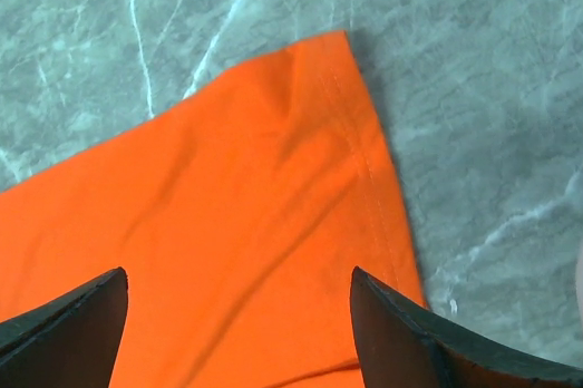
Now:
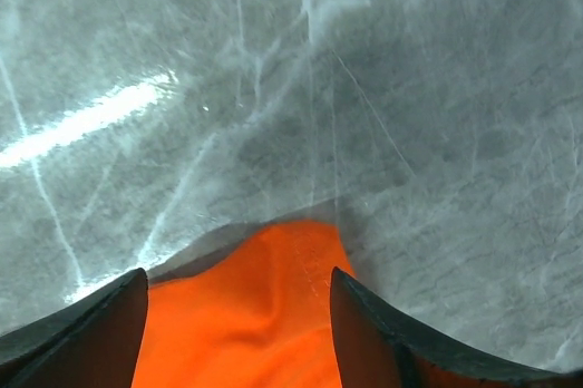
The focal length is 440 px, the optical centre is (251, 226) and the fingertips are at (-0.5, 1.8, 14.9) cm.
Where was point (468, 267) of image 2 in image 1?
[470, 86]
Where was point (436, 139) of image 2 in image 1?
out of view
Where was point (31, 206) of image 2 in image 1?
[125, 33]
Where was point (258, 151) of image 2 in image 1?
out of view
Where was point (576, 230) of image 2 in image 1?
[575, 46]
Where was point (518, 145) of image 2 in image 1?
out of view
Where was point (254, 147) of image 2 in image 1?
out of view
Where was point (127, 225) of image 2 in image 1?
[189, 48]
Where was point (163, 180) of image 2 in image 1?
[219, 7]
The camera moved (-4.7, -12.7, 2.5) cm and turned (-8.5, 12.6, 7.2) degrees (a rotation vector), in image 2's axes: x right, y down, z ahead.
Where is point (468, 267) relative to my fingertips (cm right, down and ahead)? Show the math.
Same point in image 1: (470, 86)
Lens distortion: small
Without the rotation = (470, 86) rotated by (8.5, -12.6, -7.2) degrees = (347, 4)
Shift in y = 4 - 267 = -263 px
Pixels from centre = 4 - 226 = -222 px
Depth = (focal length * move down - pixels from centre * move ahead) / shift = (440 * (-12.7) - (-222) * 2.5) / (-263) = (-5588 - (-555)) / (-263) = -5033 / (-263) = 19.1 cm
Right of the camera = (x - centre x) * depth / focal length = (468 - 251) * 19.1 / 440 = 9.4 cm
Down from the camera = (y - centre y) * depth / focal length = (267 - 226) * 19.1 / 440 = 1.8 cm
Offset = (right, down, depth) - fingertips = (9.4, 1.8, 19.1) - (-0.5, 1.8, 14.9) = (9.9, 0.0, 4.2) cm
Between the fingers? no
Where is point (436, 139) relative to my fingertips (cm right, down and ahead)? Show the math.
Same point in image 1: out of view, so can't triangulate
Depth by eye ≈ 16.9 cm
Right of the camera = (x - centre x) * depth / focal length = (436 - 251) * 16.9 / 440 = 7.1 cm
Down from the camera = (y - centre y) * depth / focal length = (139 - 226) * 16.9 / 440 = -3.3 cm
Offset = (right, down, depth) - fingertips = (7.1, -3.3, 16.9) - (-0.5, 1.8, 14.9) = (7.6, -5.1, 2.0) cm
Between the fingers? no
